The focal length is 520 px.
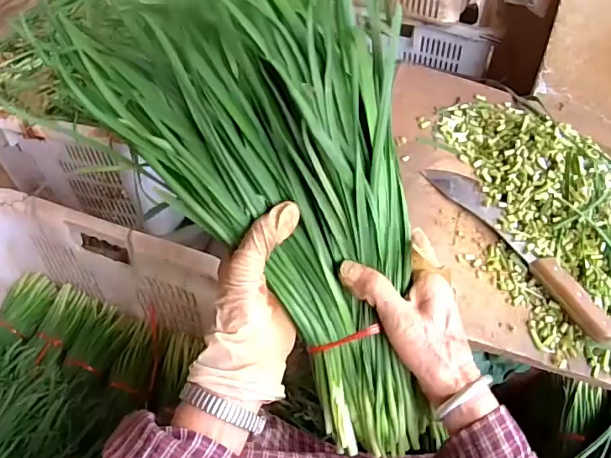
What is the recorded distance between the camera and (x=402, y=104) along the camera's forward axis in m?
0.709

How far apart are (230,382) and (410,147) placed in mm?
423

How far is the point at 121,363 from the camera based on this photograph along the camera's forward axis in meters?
0.685

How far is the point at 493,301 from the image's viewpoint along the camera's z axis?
1.731 feet

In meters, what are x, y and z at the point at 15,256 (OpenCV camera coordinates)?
(-0.452, 0.041, 0.720)

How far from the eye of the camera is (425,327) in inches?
13.40

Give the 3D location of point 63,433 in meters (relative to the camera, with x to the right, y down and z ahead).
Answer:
(-0.284, 0.247, 0.536)

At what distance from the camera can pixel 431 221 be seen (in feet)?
1.917

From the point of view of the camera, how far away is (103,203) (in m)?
0.890

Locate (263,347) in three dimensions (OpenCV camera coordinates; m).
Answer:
(-0.028, 0.082, 0.352)

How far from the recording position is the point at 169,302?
0.692 m

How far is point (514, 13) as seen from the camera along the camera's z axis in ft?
3.105

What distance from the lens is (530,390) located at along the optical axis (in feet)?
2.624
